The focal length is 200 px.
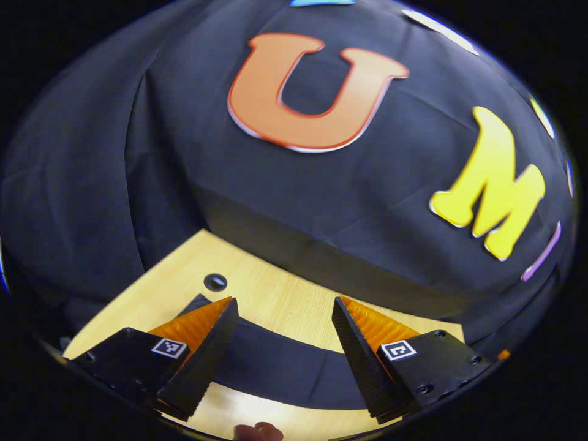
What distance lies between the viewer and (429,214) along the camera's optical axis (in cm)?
31.0

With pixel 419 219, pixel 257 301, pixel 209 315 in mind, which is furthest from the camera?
pixel 257 301

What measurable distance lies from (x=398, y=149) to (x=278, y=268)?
420 millimetres

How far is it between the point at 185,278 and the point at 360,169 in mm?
445

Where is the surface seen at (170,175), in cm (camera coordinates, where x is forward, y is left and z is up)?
(42.6, 32.1, 13.5)

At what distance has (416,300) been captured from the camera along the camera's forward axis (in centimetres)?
41.2

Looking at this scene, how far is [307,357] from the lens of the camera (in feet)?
0.99

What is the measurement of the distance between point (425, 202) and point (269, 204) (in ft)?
0.99

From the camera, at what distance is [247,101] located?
29.7cm

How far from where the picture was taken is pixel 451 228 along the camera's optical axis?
30.5 centimetres

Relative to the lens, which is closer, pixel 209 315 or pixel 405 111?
pixel 209 315

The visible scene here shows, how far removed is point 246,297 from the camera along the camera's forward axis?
408 mm

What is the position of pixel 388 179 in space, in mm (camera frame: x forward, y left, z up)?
(307, -165, 81)

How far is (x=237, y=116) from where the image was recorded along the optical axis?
312 mm

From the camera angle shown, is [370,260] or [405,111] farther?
[370,260]

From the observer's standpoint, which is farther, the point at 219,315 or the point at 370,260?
the point at 370,260

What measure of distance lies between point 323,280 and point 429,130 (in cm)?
45.2

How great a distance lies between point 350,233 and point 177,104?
496 mm

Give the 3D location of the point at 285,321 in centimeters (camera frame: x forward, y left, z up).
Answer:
(38.8, 2.0, -26.0)

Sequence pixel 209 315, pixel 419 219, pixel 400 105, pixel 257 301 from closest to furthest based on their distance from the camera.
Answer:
pixel 209 315
pixel 400 105
pixel 419 219
pixel 257 301

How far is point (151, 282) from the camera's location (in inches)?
13.08

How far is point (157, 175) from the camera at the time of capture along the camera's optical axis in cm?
43.0

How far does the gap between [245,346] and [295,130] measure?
0.46m
